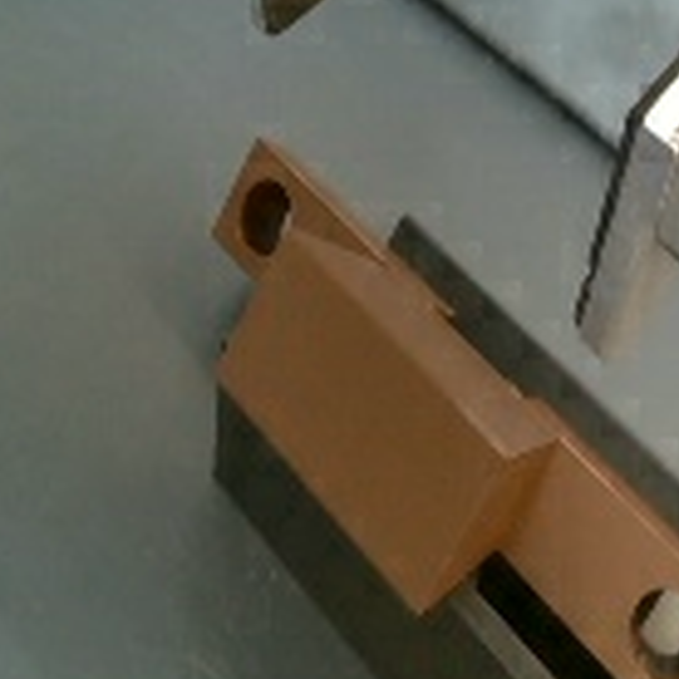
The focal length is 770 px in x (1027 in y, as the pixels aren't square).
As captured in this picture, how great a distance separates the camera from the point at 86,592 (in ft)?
0.717

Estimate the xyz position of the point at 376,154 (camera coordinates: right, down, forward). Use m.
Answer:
(0.017, -0.061, 0.338)

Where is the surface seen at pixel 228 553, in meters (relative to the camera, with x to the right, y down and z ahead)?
(-0.032, 0.047, 0.231)

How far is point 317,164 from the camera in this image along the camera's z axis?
32.8cm

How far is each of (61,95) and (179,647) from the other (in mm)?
187

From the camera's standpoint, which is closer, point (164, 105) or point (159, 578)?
point (159, 578)

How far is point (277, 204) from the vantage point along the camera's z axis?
0.866 feet

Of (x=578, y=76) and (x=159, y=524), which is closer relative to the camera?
(x=159, y=524)

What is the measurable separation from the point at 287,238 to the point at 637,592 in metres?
0.116

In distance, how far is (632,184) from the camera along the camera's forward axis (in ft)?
0.354

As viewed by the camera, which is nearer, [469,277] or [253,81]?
[469,277]

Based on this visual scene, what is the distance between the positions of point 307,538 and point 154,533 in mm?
47

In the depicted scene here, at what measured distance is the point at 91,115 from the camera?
31.8cm

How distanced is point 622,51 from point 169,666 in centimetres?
29.4

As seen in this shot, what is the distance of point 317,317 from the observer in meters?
0.163

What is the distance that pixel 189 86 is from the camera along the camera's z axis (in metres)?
0.338

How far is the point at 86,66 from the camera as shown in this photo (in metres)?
0.333

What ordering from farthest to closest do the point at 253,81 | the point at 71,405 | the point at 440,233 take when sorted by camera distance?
the point at 253,81
the point at 440,233
the point at 71,405

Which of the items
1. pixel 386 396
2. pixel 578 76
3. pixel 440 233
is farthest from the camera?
pixel 578 76

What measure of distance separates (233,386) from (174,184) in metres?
0.151

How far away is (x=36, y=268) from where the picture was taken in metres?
0.273

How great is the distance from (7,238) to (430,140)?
0.590 feet

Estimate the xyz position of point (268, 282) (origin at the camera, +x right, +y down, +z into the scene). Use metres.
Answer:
(-0.015, -0.009, 0.167)
